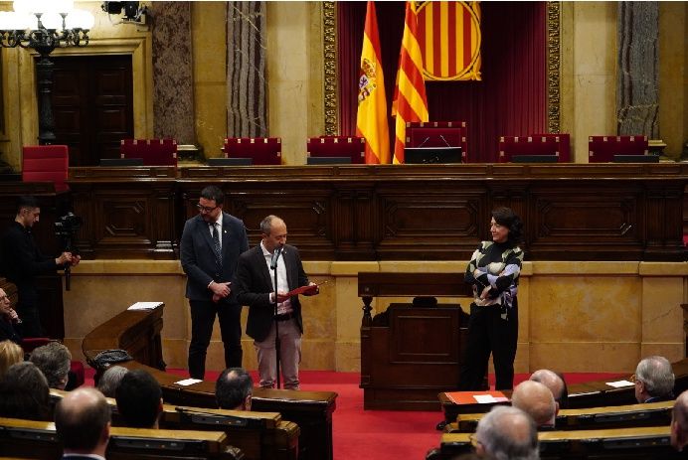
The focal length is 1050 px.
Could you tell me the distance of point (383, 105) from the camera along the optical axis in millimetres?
11633

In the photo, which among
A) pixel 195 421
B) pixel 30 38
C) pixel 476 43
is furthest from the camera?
pixel 476 43

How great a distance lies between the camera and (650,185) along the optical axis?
7734 millimetres

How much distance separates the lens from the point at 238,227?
22.4 ft

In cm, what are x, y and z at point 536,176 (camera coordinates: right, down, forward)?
(143, -40, 784)

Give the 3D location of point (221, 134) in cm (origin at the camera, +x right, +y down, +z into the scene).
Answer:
(-138, -107, 1186)

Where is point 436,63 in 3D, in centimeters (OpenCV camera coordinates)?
(109, -195, 1231)

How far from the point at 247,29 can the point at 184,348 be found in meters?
4.74

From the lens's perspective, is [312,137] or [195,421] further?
[312,137]

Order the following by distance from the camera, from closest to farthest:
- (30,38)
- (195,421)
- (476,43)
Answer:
(195,421)
(30,38)
(476,43)

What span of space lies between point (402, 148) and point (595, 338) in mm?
3990

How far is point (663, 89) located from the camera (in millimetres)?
11523

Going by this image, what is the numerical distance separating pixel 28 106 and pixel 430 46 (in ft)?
15.6

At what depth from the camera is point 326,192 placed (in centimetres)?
801

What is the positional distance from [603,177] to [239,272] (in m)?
3.00

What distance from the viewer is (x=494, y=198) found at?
788 cm

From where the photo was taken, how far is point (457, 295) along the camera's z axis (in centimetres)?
680

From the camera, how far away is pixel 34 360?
4750 mm

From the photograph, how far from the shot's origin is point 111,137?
1246 centimetres

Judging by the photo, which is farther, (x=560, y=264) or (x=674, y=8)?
(x=674, y=8)

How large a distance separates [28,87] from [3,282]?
5806 mm

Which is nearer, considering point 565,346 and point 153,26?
point 565,346

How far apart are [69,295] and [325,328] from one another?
2026 millimetres
